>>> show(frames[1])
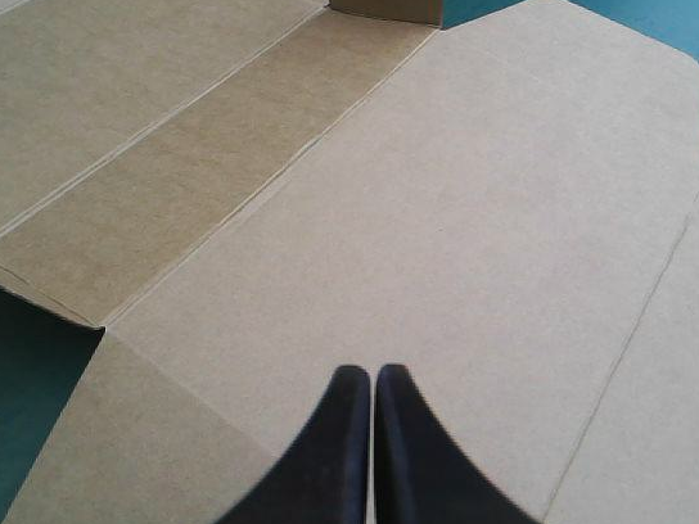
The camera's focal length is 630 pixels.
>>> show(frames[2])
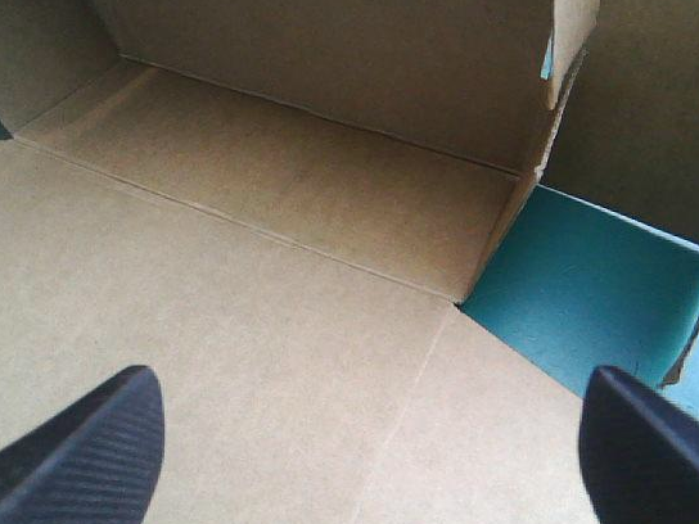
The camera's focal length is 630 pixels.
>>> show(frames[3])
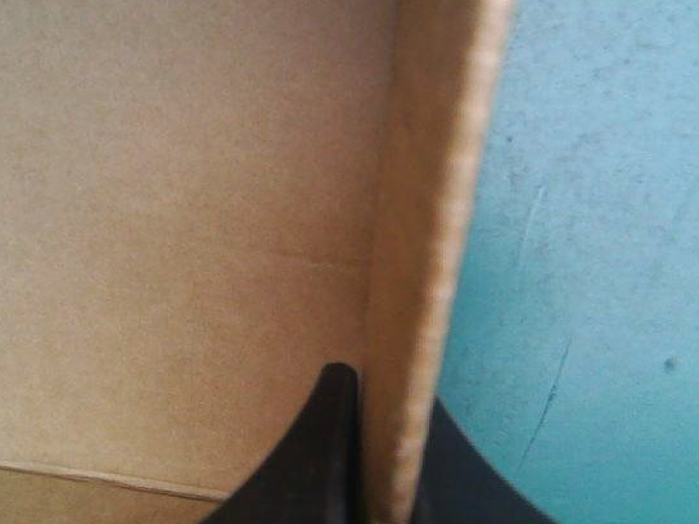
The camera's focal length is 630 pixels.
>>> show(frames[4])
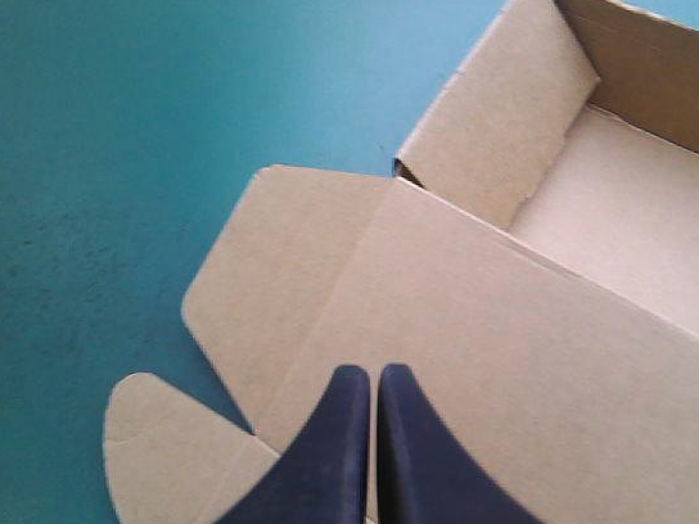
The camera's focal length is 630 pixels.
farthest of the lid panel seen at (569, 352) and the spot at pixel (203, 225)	The spot at pixel (203, 225)
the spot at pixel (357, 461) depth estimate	8.7 centimeters
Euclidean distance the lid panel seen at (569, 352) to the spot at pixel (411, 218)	11.4 centimeters
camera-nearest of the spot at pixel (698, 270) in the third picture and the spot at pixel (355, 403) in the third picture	The spot at pixel (355, 403) in the third picture
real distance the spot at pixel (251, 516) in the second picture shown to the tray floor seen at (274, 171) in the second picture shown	18.2 centimeters
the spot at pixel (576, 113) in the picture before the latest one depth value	18.9 centimeters
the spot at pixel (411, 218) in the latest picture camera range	37.3 centimeters
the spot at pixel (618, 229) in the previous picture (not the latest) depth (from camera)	19.3 centimeters
